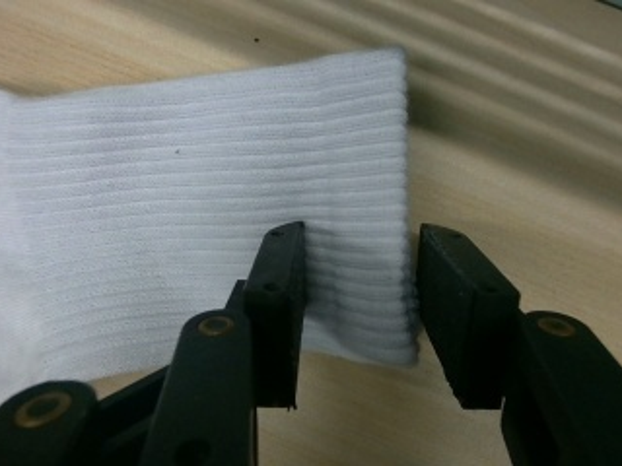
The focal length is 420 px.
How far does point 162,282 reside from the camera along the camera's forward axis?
0.400 feet

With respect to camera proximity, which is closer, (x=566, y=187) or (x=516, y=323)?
(x=516, y=323)

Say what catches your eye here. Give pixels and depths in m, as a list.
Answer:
- ribbed cuff (343, 241): 0.095 m

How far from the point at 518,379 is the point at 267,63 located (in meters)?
0.10

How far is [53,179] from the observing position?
12.3 centimetres

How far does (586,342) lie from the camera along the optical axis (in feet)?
0.20

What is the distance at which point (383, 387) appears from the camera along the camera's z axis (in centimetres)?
11.7

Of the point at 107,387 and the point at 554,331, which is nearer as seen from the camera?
the point at 554,331

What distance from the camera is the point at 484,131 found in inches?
4.28

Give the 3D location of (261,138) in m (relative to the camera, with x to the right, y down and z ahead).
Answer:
(-0.013, -0.025, 0.114)

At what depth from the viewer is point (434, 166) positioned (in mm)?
111

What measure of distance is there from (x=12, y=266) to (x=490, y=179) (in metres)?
0.14

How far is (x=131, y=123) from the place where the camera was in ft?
0.39

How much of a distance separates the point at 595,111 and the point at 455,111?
35mm

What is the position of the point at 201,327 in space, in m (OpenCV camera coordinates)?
(-0.017, 0.015, 0.067)

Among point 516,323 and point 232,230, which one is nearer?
point 516,323

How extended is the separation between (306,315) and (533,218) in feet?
0.21

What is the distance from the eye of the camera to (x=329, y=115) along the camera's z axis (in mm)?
101
